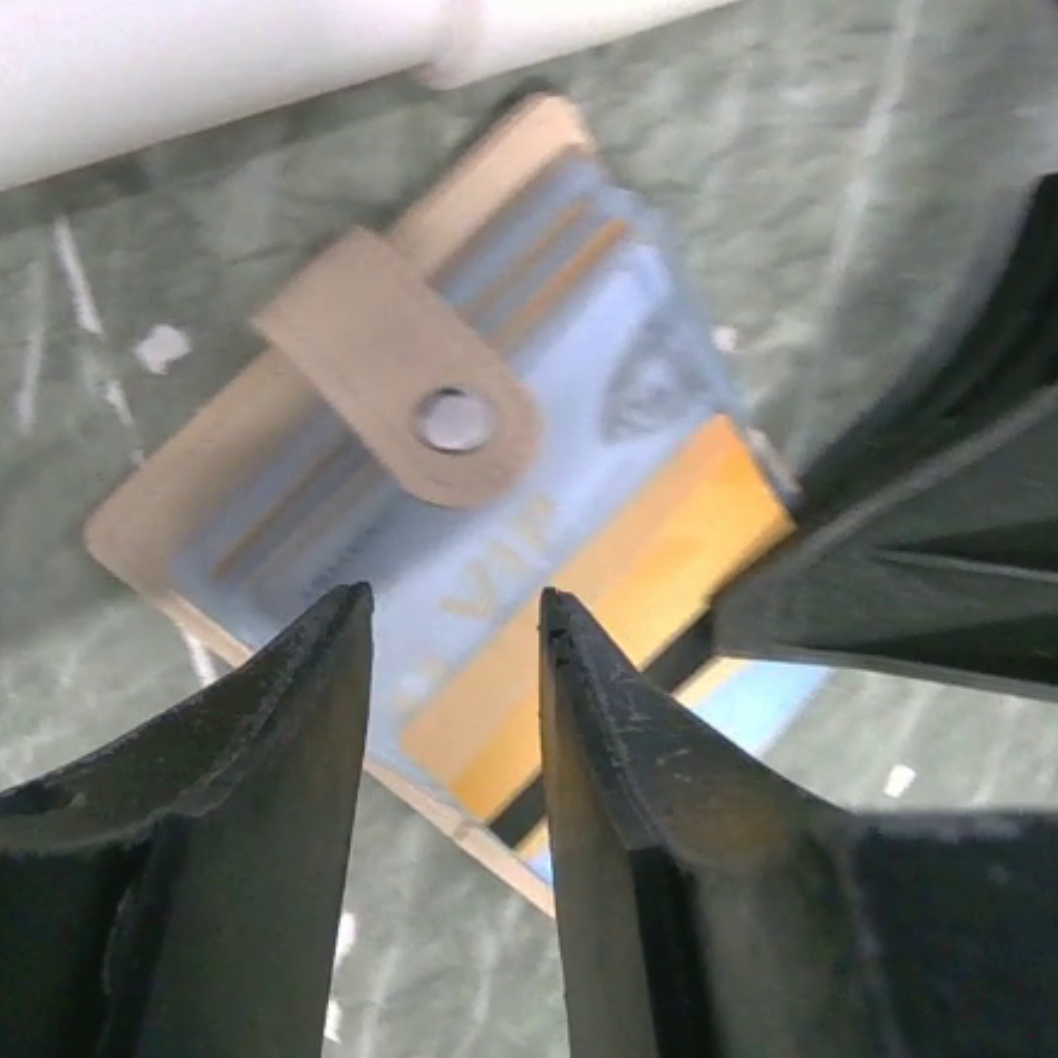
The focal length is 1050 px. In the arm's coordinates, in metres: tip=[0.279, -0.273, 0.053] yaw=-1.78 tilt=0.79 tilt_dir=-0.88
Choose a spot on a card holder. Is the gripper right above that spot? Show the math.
Card holder: pixel (274, 467)
Spot straight below the gripper: (378, 554)
Gap right in the picture: about -0.012 m
Gap up in the picture: about 0.014 m
Picture right, in the arm's axes = (cos(yaw), sin(yaw)) = (cos(-1.78), sin(-1.78)) = (-0.208, -0.978)
Picture up, in the arm's axes = (-sin(yaw), cos(yaw)) = (0.978, -0.208)
Move = gap right * picture right + gap up * picture up = -0.012 * (-0.208, -0.978) + 0.014 * (0.978, -0.208) = (0.016, 0.009) m
New position = tip + move = (0.279, -0.273) + (0.016, 0.009) = (0.295, -0.264) m
Distance to move = sqrt(0.016^2 + 0.009^2) = 0.018 m
Lined up (within 0.02 m)? 0.018 < 0.02, so yes
